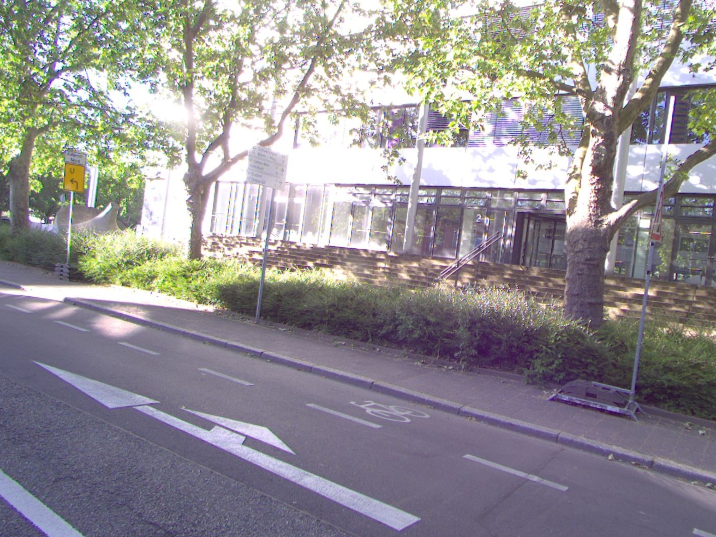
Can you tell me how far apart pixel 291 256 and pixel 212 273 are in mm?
8813

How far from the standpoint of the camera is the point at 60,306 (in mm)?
12052

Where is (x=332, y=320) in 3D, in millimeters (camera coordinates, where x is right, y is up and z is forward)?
(-468, -982, 10699)

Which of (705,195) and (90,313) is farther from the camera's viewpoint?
(705,195)

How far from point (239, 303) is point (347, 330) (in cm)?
310

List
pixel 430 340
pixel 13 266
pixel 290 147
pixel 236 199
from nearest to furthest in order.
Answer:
pixel 430 340, pixel 13 266, pixel 290 147, pixel 236 199

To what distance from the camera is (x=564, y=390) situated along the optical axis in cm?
763

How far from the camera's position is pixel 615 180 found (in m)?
8.40

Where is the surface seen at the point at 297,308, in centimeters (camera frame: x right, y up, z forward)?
(-122, -80, 1138)

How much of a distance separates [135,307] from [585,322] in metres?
9.33

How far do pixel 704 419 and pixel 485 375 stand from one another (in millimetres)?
3119

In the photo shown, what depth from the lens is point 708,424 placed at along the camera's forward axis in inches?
257

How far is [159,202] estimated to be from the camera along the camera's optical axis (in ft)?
123

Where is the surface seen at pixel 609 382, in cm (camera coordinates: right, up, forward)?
(364, -159, 740)

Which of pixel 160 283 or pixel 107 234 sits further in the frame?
pixel 107 234

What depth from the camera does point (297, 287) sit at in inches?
469

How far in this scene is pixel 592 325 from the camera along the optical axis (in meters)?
8.13

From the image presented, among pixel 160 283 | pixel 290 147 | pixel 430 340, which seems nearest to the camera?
pixel 430 340

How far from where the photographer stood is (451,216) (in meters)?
37.2

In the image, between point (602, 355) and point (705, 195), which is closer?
point (602, 355)

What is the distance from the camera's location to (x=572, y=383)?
7848mm

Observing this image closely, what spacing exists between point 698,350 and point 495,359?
3013 mm

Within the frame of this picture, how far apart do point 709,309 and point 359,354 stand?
949 cm
